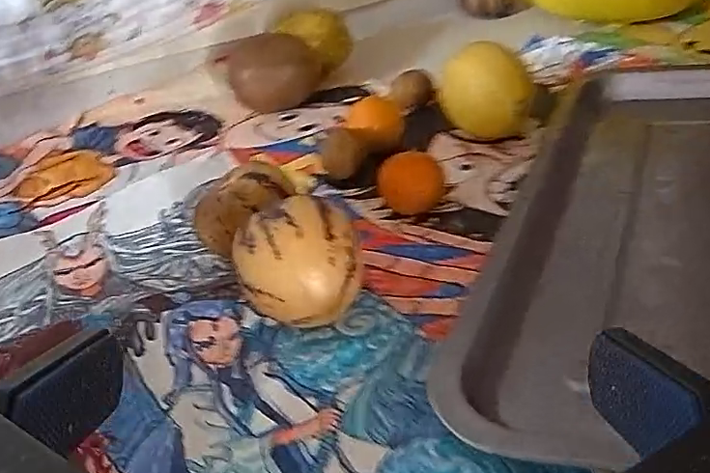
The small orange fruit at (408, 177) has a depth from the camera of 35.5 cm.
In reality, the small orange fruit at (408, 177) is 3.3 cm wide.
